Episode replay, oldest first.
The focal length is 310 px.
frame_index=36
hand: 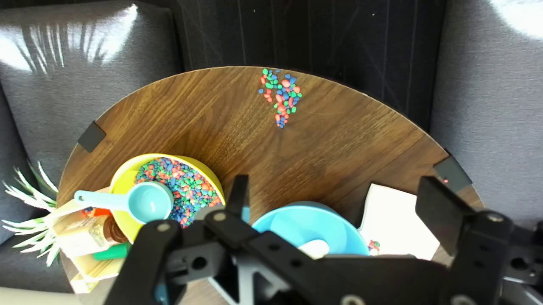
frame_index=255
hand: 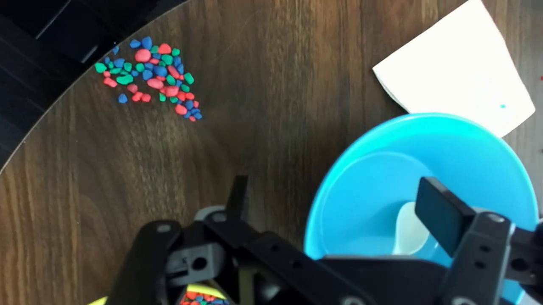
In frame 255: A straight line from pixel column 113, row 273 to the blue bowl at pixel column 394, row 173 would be twenty-four centimetres long.
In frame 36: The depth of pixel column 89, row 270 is fifty centimetres.
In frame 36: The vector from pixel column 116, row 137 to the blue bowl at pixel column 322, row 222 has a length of thirty-four centimetres.
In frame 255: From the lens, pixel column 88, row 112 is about twenty-three centimetres away.
